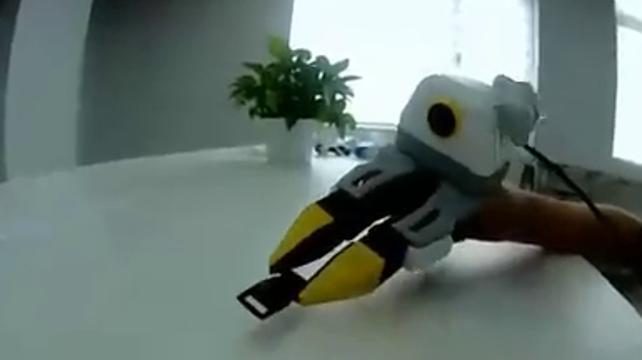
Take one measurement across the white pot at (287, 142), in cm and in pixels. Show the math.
Real size ≈ 14.6 cm
Opposite edges: (266, 141), (314, 143)
Size in pixels = sqrt((314 - 266)^2 + (143 - 141)^2) = 48 px
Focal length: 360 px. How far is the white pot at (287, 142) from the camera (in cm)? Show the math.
Depth = focal length * real size / size in pixels = 360 * 14.6 / 48 = 109.5 cm
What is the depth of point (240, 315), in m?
0.191
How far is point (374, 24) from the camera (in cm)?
245.0
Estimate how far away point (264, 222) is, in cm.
39.6
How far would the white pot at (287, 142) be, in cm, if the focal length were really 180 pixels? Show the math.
Depth = focal length * real size / size in pixels = 180 * 14.6 / 48 = 54.8 cm
